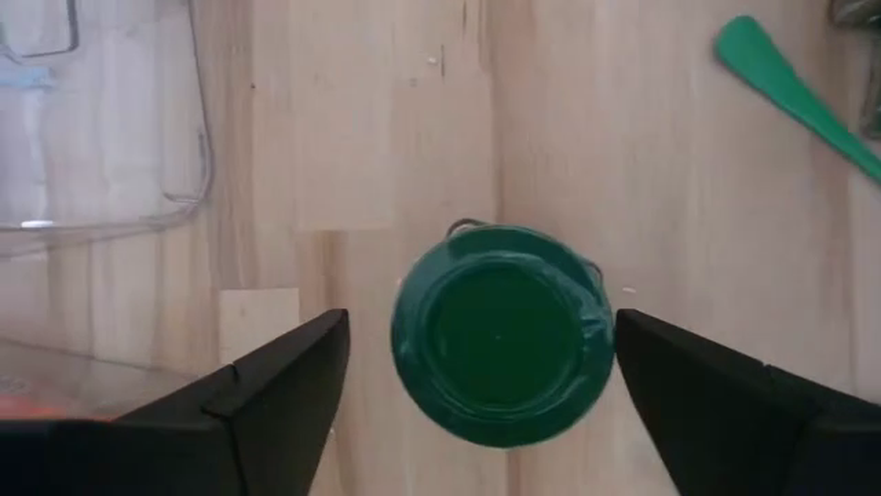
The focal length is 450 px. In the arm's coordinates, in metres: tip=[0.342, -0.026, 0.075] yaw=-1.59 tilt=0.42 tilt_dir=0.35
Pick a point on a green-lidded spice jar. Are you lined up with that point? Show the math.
Green-lidded spice jar: pixel (510, 323)
Spot straight below the gripper: (498, 305)
Offset right in the image: about 0.006 m
Offset up in the image: about 0.004 m
Image right, in the arm's axes = (cos(yaw), sin(yaw)) = (cos(-1.59), sin(-1.59)) = (-0.019, -1.000)
Image up, in the arm's axes = (-sin(yaw), cos(yaw)) = (1.000, -0.019)
Move = offset right * image right + offset up * image up = 0.006 * (-0.019, -1.000) + 0.004 * (1.000, -0.019) = (0.004, -0.006) m
Goal = tip + move = (0.342, -0.026) + (0.004, -0.006) = (0.346, -0.032) m
Distance to move = sqrt(0.004^2 + (-0.006)^2) = 0.007 m
Lined up (within 0.02 m)? 0.007 < 0.02, so yes
